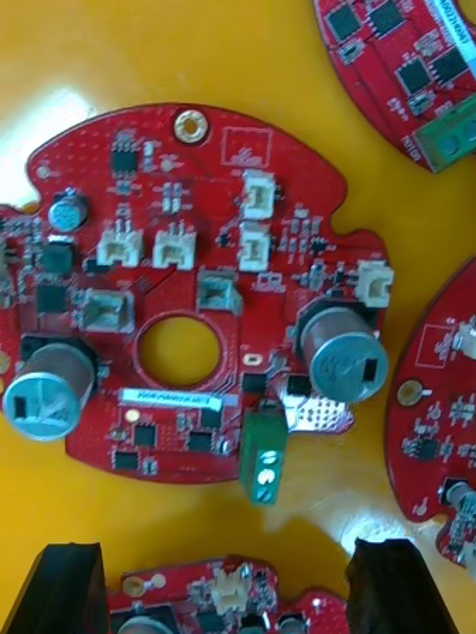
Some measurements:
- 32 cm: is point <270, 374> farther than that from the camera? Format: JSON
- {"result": false}
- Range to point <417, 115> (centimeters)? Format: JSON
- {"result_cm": 12.1}
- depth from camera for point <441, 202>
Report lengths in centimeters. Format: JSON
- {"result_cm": 12.9}
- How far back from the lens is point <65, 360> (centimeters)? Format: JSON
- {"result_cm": 11.8}
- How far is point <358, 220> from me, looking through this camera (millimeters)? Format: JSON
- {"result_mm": 129}
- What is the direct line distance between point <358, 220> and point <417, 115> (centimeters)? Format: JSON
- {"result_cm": 2.6}
